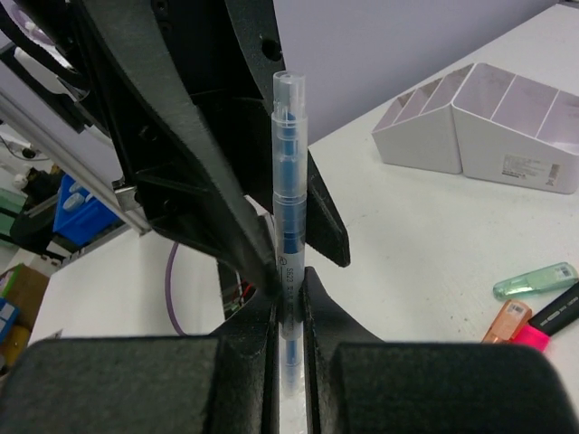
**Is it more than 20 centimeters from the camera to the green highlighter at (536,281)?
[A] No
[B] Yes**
[B] Yes

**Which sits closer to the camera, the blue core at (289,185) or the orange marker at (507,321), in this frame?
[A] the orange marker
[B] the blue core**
[B] the blue core

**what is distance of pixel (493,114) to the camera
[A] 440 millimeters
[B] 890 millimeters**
[A] 440 millimeters

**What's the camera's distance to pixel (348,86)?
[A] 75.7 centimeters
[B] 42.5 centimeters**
[A] 75.7 centimeters

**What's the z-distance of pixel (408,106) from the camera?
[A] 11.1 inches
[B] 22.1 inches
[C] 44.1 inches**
[B] 22.1 inches

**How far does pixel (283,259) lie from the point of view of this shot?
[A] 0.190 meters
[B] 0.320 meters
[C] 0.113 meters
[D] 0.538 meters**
[C] 0.113 meters

